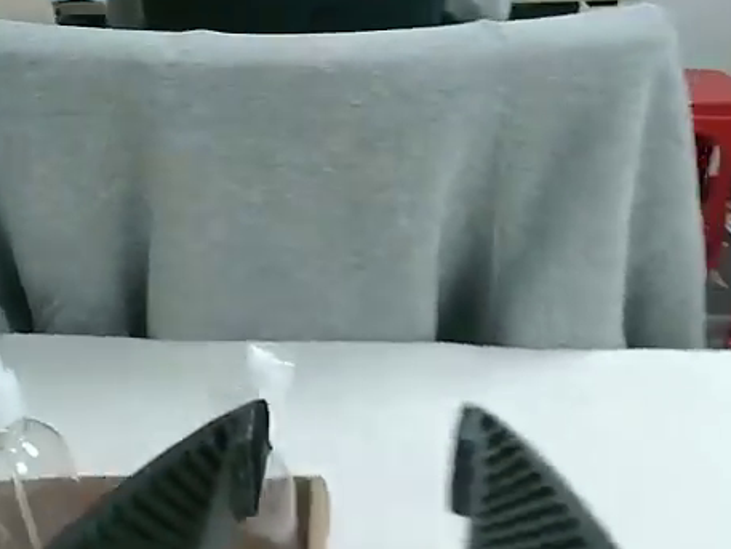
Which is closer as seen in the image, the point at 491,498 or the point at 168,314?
the point at 491,498

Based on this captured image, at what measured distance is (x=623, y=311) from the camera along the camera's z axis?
0.443 meters

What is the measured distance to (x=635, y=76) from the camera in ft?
1.259

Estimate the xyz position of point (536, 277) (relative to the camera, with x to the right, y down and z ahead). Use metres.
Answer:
(0.102, 0.002, 0.435)

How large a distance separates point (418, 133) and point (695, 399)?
0.713 feet

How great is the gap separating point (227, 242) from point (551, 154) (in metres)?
0.189

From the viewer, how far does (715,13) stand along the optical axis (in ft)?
5.753

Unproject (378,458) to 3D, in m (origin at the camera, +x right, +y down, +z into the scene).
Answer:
(0.007, 0.098, 0.380)

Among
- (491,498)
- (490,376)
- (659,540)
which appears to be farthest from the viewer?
(490,376)

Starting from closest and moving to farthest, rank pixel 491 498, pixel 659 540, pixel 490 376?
pixel 491 498
pixel 659 540
pixel 490 376

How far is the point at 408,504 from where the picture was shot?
35.6 centimetres

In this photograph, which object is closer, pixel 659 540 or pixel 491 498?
pixel 491 498

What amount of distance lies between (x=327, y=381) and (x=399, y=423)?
0.177 feet

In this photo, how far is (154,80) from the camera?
0.378m

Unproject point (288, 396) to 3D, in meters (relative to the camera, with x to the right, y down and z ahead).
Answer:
(-0.045, 0.072, 0.419)

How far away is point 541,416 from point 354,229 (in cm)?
14.9

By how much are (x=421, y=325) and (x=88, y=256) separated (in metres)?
0.215

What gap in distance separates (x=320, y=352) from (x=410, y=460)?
10.2 centimetres

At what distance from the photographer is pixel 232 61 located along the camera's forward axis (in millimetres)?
371

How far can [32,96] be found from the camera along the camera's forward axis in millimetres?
391

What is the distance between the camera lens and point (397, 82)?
1.226 feet

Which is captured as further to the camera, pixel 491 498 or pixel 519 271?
pixel 519 271

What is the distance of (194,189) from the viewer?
1.336ft
